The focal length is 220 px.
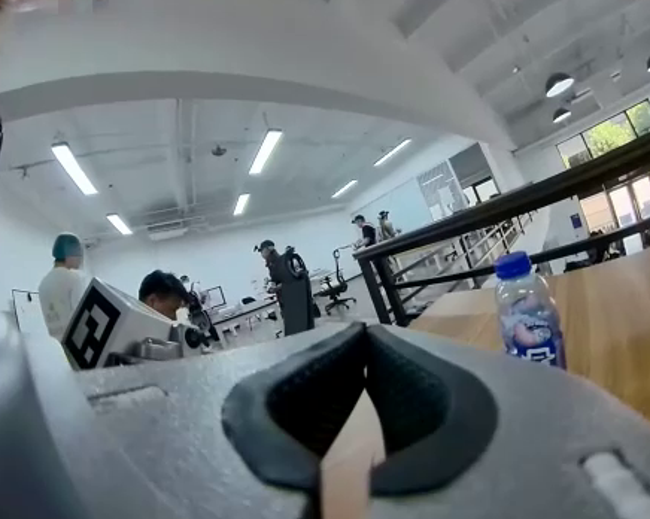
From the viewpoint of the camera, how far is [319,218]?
253.13 inches

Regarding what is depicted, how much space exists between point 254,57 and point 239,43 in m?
0.15

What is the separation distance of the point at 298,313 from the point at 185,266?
579.0cm

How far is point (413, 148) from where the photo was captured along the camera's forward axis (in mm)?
4980

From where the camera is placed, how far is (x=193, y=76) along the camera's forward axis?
98.2cm

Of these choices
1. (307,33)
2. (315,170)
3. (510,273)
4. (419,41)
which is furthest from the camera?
(315,170)

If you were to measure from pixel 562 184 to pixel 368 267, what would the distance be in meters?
1.09

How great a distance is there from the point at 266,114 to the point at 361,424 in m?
4.19

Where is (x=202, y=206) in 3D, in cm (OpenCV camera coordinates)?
(-355.3, -139.1, 605.9)

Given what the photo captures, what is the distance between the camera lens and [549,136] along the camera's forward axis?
12.100ft

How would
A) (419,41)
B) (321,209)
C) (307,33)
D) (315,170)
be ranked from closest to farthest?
(307,33), (419,41), (315,170), (321,209)

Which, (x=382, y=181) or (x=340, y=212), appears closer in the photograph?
(x=382, y=181)

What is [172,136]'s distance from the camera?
299.3cm

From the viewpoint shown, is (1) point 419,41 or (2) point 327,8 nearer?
(2) point 327,8

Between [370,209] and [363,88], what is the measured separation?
4.22 m

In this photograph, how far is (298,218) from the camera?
6.38m

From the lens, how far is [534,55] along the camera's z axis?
7.342 ft

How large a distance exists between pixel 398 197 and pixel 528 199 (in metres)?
5.16

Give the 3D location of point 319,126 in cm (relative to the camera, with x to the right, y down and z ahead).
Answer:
(-16.7, -262.7, 398.7)

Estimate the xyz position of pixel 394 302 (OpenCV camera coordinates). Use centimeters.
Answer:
(39.3, 25.4, 127.2)

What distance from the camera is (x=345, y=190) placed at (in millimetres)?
5835

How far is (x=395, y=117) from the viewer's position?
1998mm
